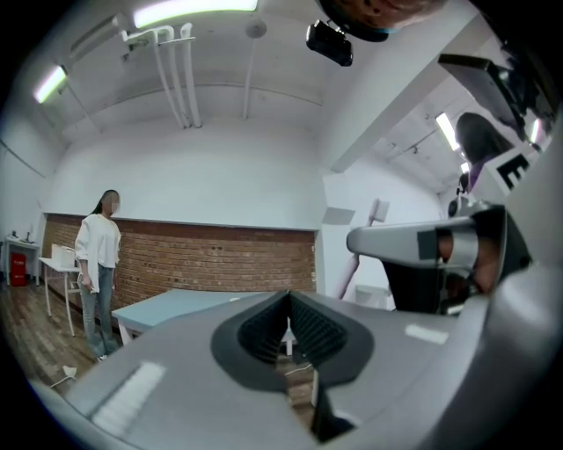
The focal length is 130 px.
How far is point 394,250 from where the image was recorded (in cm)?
8.6

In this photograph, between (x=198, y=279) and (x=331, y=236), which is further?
(x=331, y=236)

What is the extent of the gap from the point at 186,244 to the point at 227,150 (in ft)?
3.722

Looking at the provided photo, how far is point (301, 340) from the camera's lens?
83 millimetres

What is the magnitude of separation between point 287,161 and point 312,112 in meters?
0.928

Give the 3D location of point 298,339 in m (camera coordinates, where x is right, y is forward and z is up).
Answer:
(0.011, 0.086, -0.092)

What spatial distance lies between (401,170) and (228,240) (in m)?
4.035

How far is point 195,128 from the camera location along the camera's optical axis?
4.347 feet

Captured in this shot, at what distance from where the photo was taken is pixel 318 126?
165.7 cm

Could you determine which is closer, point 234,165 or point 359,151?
point 359,151

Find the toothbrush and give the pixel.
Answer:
(354, 267)

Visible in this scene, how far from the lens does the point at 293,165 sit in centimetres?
155.1

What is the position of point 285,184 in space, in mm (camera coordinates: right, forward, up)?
(13, 1453, 458)

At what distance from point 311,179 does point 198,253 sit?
1.508m

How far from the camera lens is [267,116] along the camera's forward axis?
1612mm

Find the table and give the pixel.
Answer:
[166,302]

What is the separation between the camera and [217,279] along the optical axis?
3.725 ft

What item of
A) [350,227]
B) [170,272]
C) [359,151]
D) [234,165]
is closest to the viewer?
[170,272]

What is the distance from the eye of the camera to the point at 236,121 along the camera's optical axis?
59.64 inches
